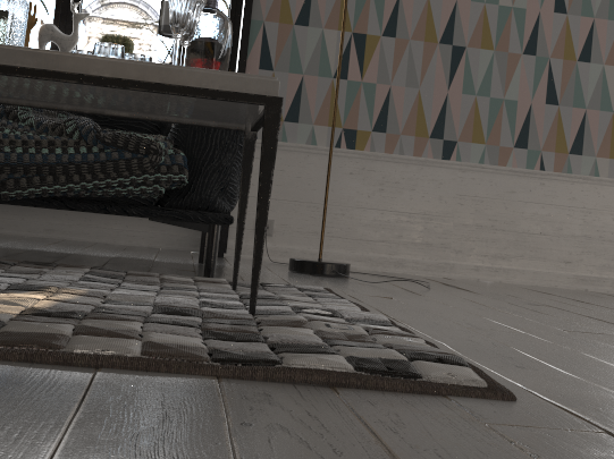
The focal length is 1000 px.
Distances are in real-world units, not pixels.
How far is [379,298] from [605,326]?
688 mm

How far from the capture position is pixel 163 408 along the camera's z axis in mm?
1122

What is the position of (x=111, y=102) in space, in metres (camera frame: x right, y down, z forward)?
(-0.47, -0.31, 2.42)

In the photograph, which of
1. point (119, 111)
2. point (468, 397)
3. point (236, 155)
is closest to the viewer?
point (468, 397)

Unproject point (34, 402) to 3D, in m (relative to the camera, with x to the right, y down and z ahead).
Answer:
(-0.29, 0.18, 1.09)

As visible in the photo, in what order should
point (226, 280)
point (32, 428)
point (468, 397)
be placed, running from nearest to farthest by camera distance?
point (32, 428) → point (468, 397) → point (226, 280)

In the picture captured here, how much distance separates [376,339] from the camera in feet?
5.85

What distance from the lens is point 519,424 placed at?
48.8 inches

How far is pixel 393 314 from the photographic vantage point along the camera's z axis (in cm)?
259

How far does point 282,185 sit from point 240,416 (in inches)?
154

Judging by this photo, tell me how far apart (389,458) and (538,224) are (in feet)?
14.3

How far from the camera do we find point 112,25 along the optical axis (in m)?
35.2

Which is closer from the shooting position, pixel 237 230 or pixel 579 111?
pixel 237 230

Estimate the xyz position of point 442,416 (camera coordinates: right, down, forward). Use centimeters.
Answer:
(17, 23, 124)

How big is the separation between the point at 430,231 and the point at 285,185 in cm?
78

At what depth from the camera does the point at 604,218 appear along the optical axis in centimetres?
522

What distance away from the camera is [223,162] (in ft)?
10.9

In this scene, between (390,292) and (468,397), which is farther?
(390,292)

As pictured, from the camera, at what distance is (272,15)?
4.99 m

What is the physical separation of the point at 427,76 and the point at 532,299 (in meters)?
1.62

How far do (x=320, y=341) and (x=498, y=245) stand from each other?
11.9 ft

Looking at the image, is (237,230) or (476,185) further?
(476,185)

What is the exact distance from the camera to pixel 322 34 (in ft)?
16.5
